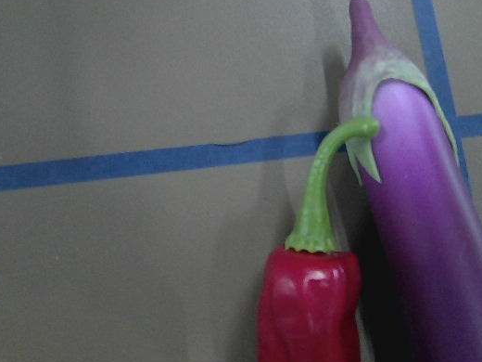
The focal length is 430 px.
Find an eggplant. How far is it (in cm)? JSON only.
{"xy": [461, 317], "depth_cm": 13.4}
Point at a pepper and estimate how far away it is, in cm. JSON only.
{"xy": [308, 334], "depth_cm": 13.5}
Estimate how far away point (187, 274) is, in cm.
17.1
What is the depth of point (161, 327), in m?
0.167
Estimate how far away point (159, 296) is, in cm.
16.9
